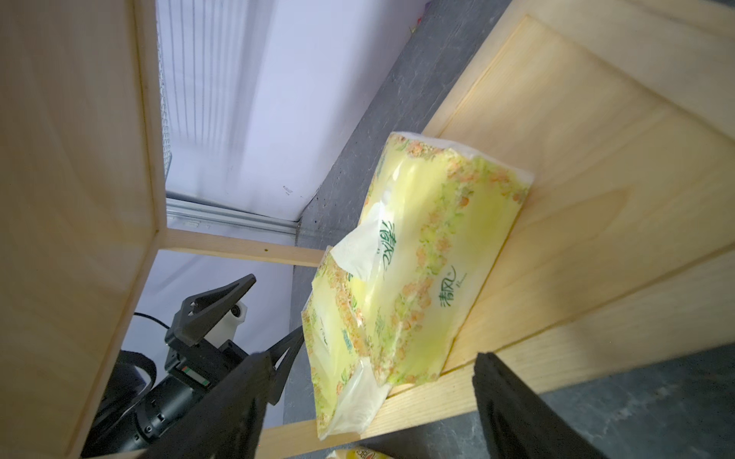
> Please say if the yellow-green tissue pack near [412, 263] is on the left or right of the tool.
Confirmed: right.
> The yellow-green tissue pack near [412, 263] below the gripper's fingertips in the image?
No.
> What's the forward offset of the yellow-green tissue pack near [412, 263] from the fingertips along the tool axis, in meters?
I'd say 0.053 m.
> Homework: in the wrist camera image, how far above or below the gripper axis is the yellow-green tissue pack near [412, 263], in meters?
That's 0.008 m up, gripper frame.
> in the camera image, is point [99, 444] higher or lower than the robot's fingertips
Point [99, 444] is lower in the camera image.
